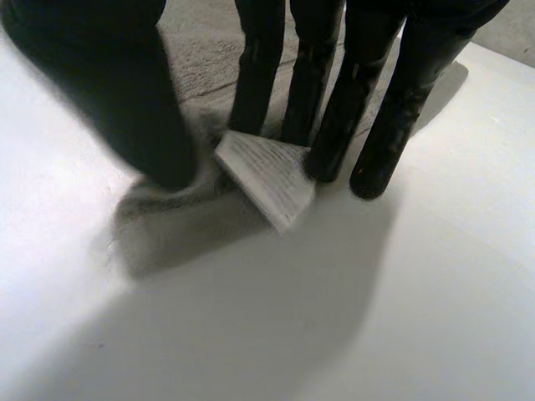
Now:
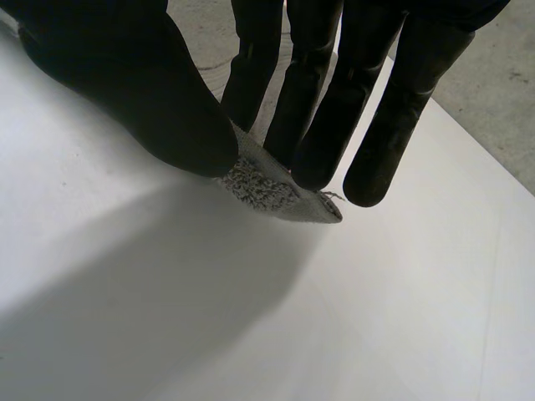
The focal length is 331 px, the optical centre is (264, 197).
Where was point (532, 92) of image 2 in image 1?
out of view
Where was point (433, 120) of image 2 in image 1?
[502, 68]
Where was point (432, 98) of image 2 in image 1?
[487, 49]
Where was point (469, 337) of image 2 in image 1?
out of view
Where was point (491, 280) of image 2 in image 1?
out of view
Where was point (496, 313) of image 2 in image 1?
out of view
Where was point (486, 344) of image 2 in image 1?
out of view
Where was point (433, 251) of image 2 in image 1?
out of view
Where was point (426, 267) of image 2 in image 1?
out of view
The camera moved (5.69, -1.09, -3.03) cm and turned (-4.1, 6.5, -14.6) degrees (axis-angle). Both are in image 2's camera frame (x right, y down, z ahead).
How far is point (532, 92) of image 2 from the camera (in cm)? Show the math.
In image 1: out of view, so can't triangulate
Depth ≈ 52.3 cm
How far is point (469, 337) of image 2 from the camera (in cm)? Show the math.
In image 1: out of view, so can't triangulate
Depth ≈ 24.9 cm
